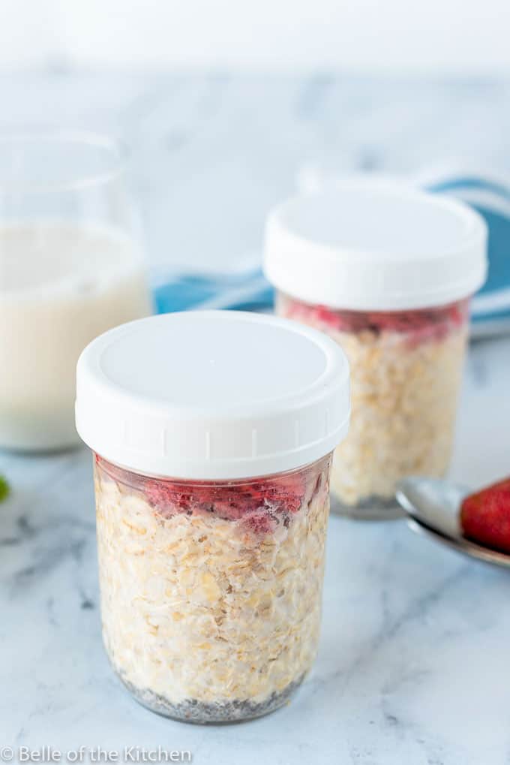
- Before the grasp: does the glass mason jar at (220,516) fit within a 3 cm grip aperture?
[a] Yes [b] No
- b
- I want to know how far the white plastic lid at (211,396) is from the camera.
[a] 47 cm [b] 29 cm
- a
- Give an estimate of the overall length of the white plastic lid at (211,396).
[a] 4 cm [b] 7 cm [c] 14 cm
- b
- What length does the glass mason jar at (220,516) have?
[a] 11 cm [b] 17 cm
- a
